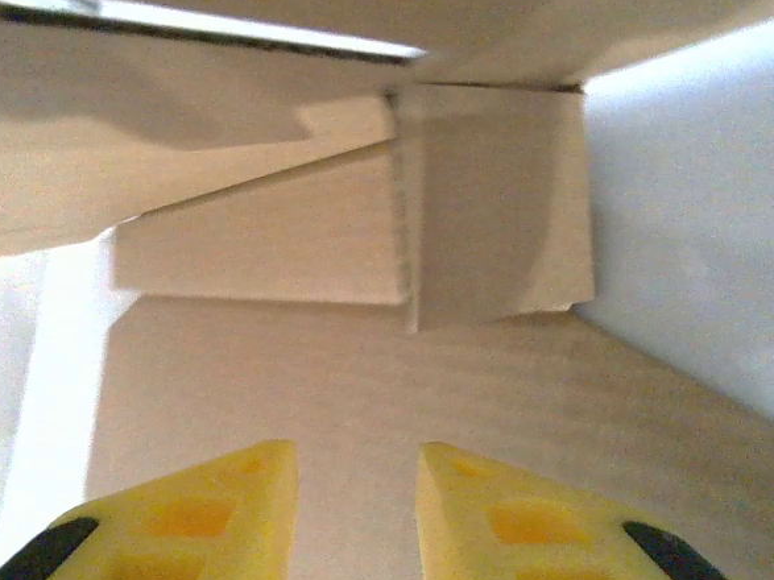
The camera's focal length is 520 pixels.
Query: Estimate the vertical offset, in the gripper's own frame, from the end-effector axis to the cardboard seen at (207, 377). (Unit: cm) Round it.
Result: down by 8
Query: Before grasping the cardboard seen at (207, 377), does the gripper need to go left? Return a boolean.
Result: True
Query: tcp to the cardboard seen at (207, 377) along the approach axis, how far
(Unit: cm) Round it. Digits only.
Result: 13
